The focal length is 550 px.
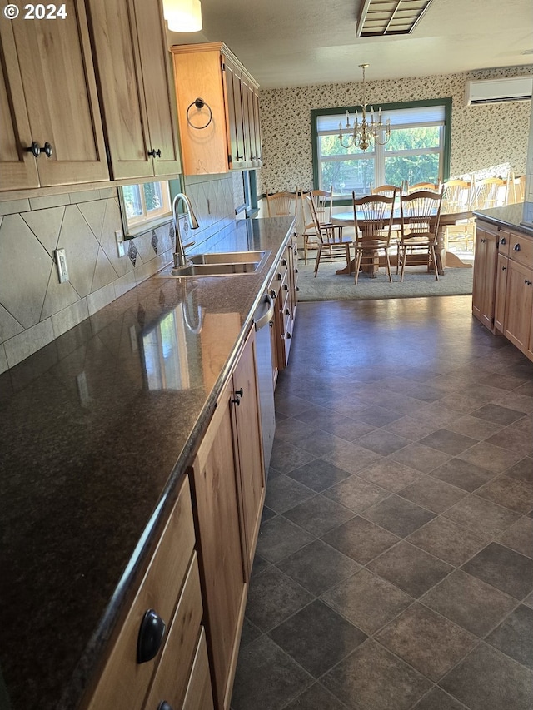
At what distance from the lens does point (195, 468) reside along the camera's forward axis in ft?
3.47

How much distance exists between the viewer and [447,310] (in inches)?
200

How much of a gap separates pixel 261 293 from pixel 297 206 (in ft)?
22.3

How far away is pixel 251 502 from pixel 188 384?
0.70 m

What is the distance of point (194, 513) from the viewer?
1055mm

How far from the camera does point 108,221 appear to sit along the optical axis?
2.17m

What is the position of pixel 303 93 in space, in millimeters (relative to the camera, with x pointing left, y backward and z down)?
(-566, -8445, -3992)

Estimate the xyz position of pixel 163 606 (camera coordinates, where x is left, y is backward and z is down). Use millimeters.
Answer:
(154, -828, 376)

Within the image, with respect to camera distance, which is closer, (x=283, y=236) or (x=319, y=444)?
(x=319, y=444)

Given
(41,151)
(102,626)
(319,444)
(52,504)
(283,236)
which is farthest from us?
(283,236)

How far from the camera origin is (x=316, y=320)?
4.95 meters

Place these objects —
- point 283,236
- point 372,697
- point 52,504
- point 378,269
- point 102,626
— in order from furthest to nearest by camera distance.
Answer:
1. point 378,269
2. point 283,236
3. point 372,697
4. point 52,504
5. point 102,626

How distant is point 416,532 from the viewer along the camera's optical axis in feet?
6.77

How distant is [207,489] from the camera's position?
1.18 metres

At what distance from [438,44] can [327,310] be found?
3.14 m

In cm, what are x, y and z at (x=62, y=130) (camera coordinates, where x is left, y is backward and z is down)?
(45, -122, -50)

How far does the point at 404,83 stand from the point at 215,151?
20.5 ft

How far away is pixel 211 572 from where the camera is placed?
1174 mm

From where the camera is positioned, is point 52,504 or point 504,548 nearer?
point 52,504

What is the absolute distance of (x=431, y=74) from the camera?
319 inches

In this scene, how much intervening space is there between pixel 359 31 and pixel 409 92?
14.0 feet

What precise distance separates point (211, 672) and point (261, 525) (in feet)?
3.31

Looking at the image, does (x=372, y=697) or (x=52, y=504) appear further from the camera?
(x=372, y=697)
